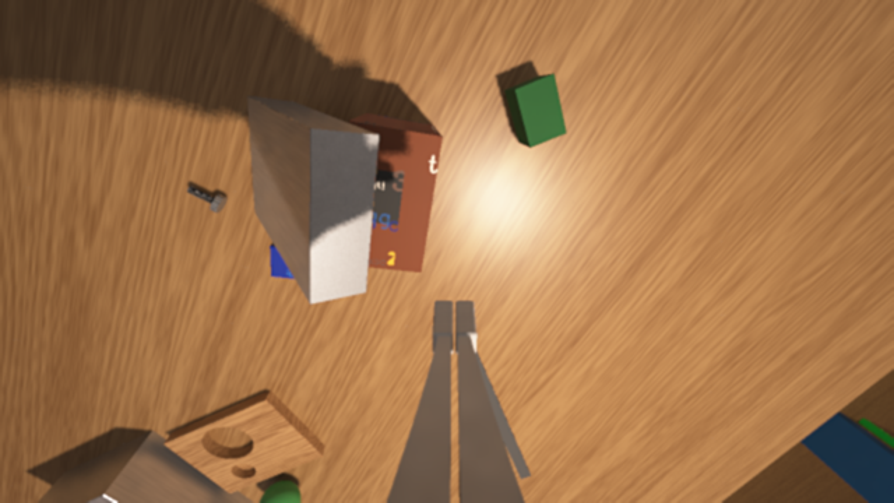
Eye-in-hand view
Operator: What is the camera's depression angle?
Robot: 64 degrees
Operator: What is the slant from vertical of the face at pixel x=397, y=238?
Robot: 90 degrees
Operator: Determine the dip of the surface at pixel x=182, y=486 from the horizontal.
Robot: 90 degrees
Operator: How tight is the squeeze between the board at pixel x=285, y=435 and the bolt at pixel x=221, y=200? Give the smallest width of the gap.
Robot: 0.20 meters
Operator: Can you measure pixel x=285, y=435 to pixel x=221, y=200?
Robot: 0.26 meters
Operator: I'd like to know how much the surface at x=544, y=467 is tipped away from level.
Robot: 0 degrees
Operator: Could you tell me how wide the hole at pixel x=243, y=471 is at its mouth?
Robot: 0.03 meters
